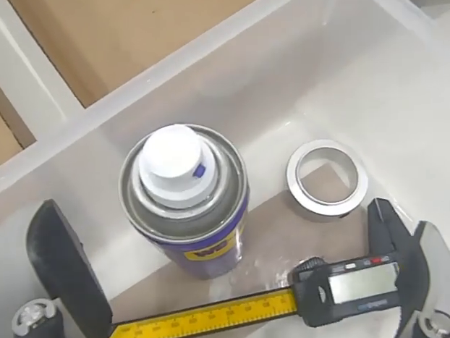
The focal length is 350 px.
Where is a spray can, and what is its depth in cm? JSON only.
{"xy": [184, 177], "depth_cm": 9.9}
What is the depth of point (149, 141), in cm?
9.9
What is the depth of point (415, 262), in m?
0.11
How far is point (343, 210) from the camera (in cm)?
20.4
